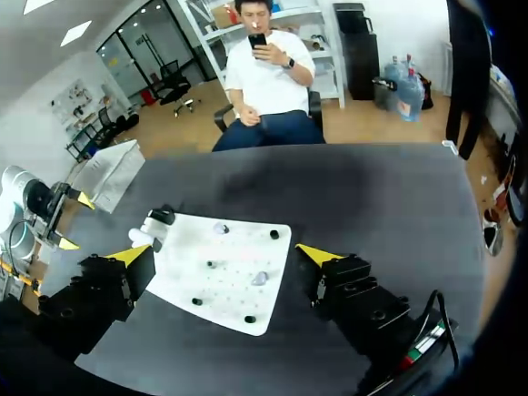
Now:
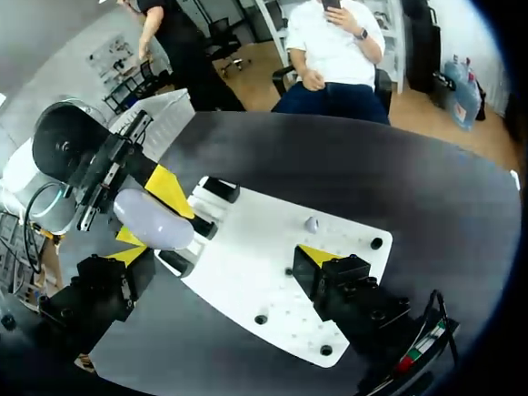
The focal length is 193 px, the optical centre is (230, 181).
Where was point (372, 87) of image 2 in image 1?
[305, 111]
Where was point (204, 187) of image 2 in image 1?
[151, 217]
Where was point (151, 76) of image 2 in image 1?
[108, 122]
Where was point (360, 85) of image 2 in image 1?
[293, 111]
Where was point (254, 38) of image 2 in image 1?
[203, 77]
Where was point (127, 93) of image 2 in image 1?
[87, 140]
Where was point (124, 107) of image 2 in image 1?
[85, 155]
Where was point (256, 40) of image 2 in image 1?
[206, 78]
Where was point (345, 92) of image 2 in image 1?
[280, 121]
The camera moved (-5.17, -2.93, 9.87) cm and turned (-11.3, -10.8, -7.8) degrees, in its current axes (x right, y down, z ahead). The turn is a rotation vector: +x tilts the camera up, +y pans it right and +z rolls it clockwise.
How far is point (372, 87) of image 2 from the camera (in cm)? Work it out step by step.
In image 1: (305, 111)
Lens distortion: too large to triangulate
Depth ≈ 59.5 cm
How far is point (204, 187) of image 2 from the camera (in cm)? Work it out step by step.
In image 1: (151, 217)
Lens distortion: too large to triangulate
Depth ≈ 28.4 cm
